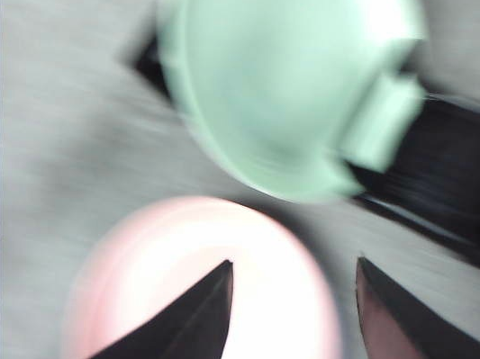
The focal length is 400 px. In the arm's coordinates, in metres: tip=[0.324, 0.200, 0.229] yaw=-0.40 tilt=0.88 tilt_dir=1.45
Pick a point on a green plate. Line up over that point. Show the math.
Green plate: pixel (274, 46)
Spot straight below the gripper: (378, 333)
Error right in the picture: about -0.044 m
Error up in the picture: about 0.183 m
Picture right, in the arm's axes = (cos(yaw), sin(yaw)) = (cos(-0.40), sin(-0.40)) = (0.921, -0.389)
Picture up, in the arm's axes = (-sin(yaw), cos(yaw)) = (0.389, 0.921)
Move = error right * picture right + error up * picture up = -0.044 * (0.921, -0.389) + 0.183 * (0.389, 0.921) = (0.031, 0.186) m
New position = tip + move = (0.324, 0.200) + (0.031, 0.186) = (0.355, 0.386) m
Distance to move = sqrt(0.031^2 + 0.186^2) = 0.189 m
Lined up before moving (within 0.02 m)? 0.189 >= 0.02, so no
